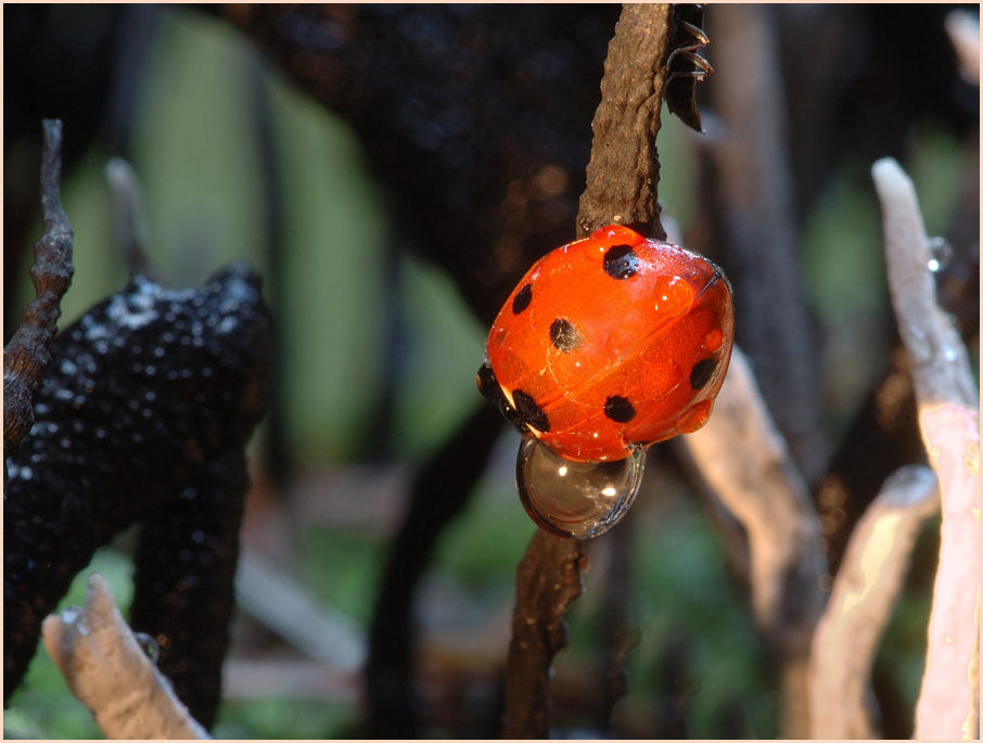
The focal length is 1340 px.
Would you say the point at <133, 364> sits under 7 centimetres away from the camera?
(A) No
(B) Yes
(B)
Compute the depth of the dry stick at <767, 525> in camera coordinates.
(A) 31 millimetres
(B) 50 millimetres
(B)
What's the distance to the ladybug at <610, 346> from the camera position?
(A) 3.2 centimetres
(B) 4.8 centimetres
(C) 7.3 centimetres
(A)
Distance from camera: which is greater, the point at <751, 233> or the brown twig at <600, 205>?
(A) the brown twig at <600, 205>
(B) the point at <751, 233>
(B)
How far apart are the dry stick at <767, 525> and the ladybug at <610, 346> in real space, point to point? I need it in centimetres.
2.0 centimetres
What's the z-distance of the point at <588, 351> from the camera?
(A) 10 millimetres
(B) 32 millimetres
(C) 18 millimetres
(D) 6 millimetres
(B)
